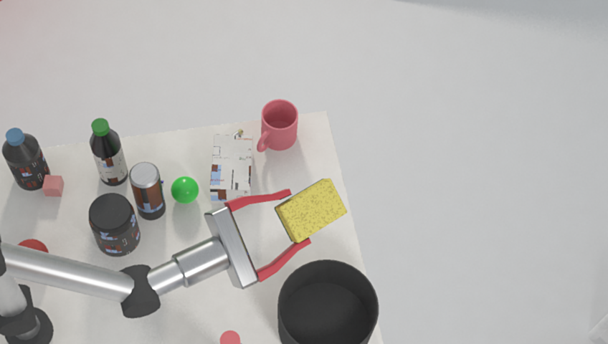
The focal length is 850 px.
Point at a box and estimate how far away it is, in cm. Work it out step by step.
Location: (231, 168)
Edge pixels: (211, 169), (251, 171)
Size in the image = sqrt((251 - 211)^2 + (171 - 169)^2) = 40 px
Actual size: about 7.3 cm
Depth = focal length * actual size / size in the image = 850 * 7.3 / 40 = 155.1 cm
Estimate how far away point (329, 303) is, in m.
1.511
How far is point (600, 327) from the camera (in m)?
2.333
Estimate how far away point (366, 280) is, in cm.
144.3
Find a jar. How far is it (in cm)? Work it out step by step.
Location: (114, 224)
Edge pixels: (92, 232), (135, 217)
Size in the image = sqrt((135 - 92)^2 + (232 - 217)^2) = 46 px
Actual size: about 7.6 cm
Depth = focal length * actual size / size in the image = 850 * 7.6 / 46 = 140.4 cm
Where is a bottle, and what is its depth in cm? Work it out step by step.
Location: (25, 159)
Edge pixels: (8, 167), (41, 150)
Size in the image = sqrt((41 - 8)^2 + (167 - 150)^2) = 37 px
Actual size: about 6.4 cm
Depth = focal length * actual size / size in the image = 850 * 6.4 / 37 = 147.0 cm
